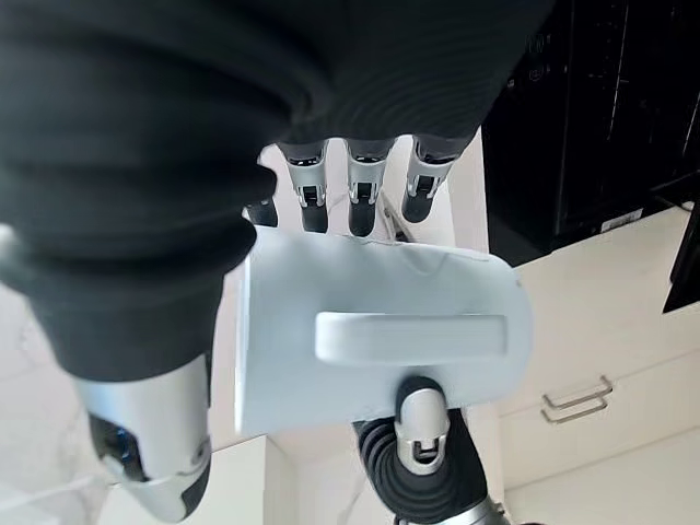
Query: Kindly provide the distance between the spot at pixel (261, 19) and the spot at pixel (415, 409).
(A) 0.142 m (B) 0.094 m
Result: A
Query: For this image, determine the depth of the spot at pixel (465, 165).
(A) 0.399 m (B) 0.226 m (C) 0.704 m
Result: A
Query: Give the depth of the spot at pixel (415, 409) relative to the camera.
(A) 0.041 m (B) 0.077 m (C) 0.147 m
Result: C
